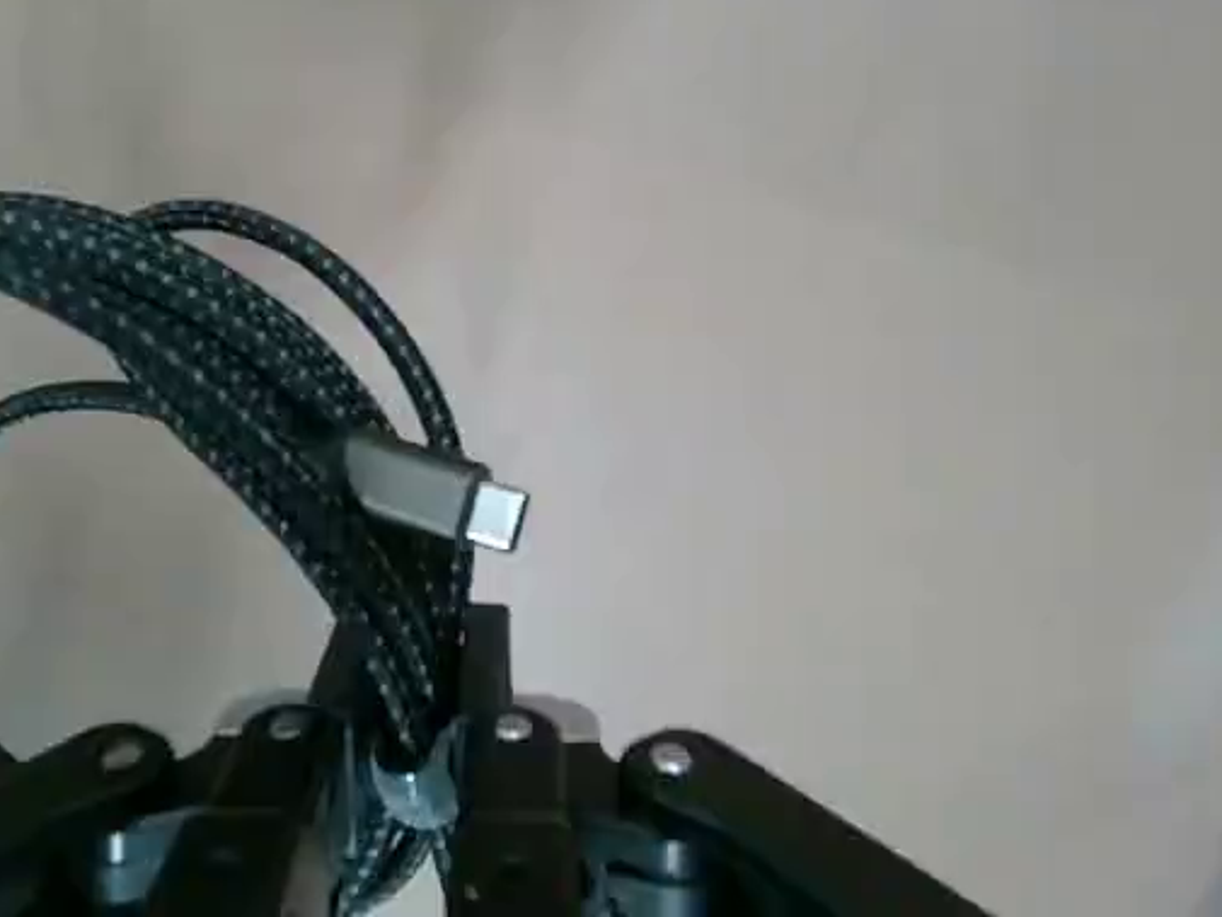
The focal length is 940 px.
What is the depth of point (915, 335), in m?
0.357
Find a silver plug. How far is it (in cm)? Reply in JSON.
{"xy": [434, 492], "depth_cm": 12.2}
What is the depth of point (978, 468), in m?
0.371
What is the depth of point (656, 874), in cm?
9.8
